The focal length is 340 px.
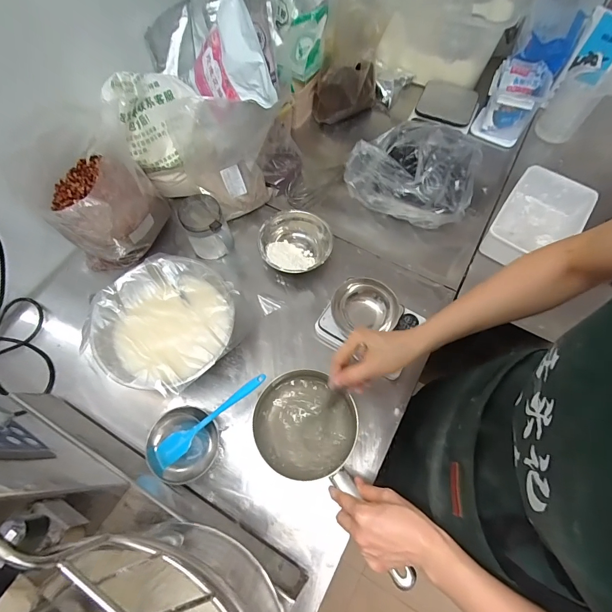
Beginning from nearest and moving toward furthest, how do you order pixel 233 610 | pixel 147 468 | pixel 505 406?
pixel 233 610 → pixel 505 406 → pixel 147 468

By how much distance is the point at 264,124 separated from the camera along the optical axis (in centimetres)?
62.4

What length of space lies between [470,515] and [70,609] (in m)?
0.443

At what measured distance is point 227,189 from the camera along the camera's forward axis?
2.308 ft

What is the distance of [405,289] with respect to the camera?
699 millimetres

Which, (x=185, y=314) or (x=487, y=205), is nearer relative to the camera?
(x=185, y=314)

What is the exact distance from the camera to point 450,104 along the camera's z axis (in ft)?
2.897

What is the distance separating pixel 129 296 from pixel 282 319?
278 millimetres

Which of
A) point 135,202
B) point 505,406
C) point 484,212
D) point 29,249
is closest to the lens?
point 505,406

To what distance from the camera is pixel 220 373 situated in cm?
63.1

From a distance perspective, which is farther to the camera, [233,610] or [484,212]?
[484,212]

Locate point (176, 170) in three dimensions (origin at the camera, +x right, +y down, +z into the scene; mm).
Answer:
(-258, -270, 687)

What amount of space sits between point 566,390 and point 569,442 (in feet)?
0.138

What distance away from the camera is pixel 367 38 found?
28.93 inches

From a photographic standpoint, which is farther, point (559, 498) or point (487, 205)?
point (487, 205)

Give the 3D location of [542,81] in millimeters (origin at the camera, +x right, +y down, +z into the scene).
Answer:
(536, -507, 779)

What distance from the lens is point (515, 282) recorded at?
42.2 cm

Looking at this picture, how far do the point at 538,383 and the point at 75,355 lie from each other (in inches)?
28.81

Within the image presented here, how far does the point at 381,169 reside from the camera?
68.7 cm

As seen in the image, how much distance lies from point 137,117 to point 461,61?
0.772 metres

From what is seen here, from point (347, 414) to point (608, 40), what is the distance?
998 mm

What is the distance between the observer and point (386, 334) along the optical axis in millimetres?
462

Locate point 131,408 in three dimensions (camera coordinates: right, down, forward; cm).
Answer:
(-31.0, 18.2, 61.0)
